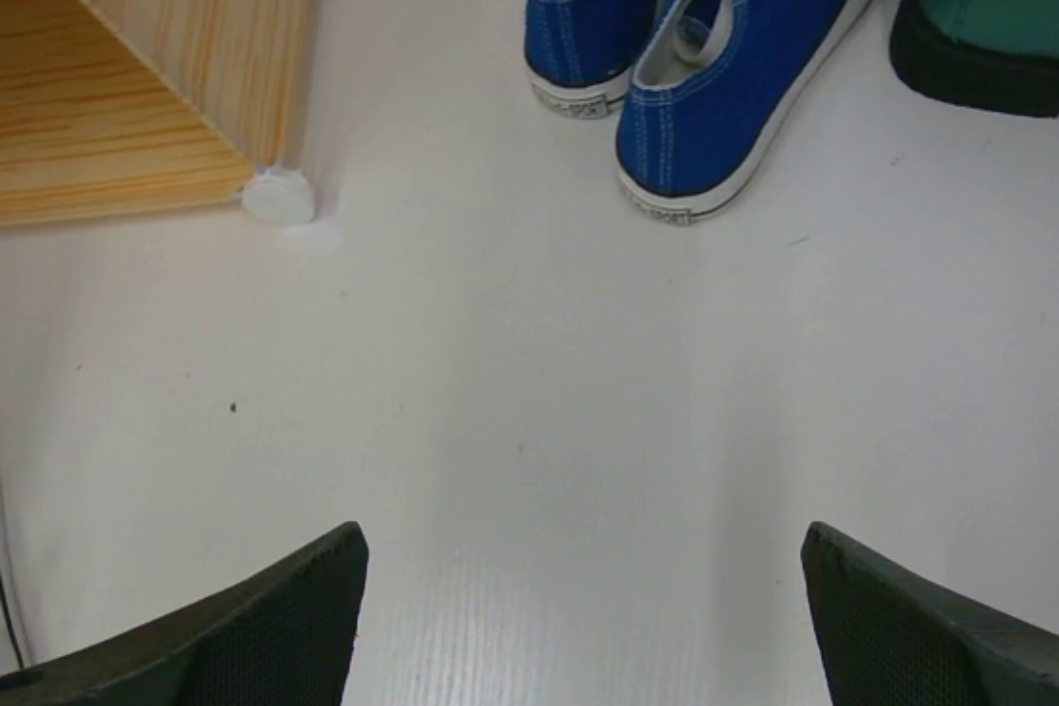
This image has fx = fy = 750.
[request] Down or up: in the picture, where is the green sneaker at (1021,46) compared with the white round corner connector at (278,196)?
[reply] Up.
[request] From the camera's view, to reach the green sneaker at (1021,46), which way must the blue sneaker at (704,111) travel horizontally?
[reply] Right.
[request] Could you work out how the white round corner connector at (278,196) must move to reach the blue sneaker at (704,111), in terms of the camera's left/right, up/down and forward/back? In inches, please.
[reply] Right 8.3in; up 0.5in; back 2.8in.
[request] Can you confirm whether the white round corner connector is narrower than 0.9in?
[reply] No.
